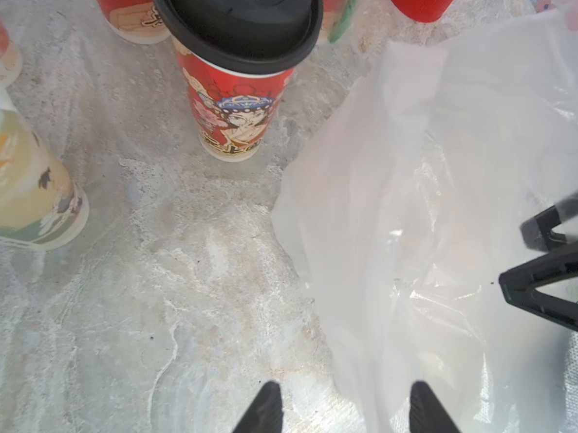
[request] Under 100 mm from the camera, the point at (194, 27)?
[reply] no
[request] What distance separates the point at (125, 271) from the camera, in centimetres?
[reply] 29.9 cm
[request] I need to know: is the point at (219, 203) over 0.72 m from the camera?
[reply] no
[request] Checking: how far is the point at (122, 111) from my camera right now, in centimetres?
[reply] 32.5 cm
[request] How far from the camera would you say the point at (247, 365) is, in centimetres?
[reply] 30.1 cm
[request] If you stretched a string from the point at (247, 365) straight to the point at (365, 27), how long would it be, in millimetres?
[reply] 387 mm
